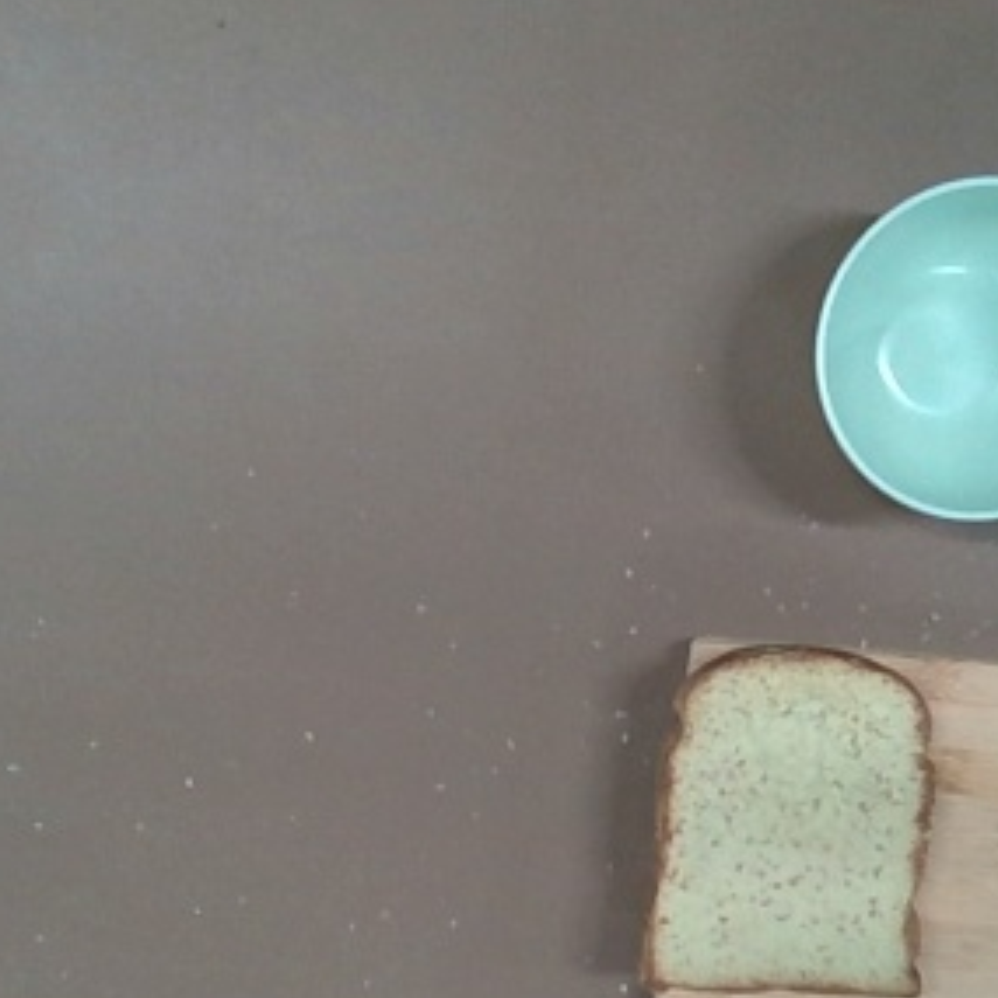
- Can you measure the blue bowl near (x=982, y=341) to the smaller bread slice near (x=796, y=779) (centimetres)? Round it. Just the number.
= 18
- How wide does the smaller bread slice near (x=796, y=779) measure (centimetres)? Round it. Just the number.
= 11
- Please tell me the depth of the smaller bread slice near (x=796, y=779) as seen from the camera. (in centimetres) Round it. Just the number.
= 53
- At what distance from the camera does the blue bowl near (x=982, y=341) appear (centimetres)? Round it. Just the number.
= 52
